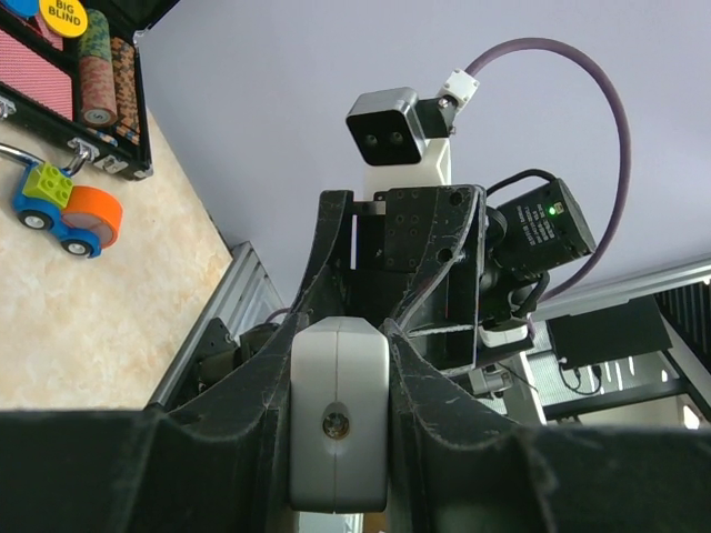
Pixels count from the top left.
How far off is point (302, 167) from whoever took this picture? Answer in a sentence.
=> I'd say 0.784 m.
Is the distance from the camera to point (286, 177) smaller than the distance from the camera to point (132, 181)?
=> No.
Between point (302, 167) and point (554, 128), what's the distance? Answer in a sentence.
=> My estimate is 0.392 m.
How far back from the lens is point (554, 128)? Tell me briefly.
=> Looks like 0.727 m.
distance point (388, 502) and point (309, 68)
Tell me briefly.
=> Best guess: 0.697 m.
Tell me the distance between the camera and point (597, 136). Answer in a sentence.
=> I'd say 0.729 m.
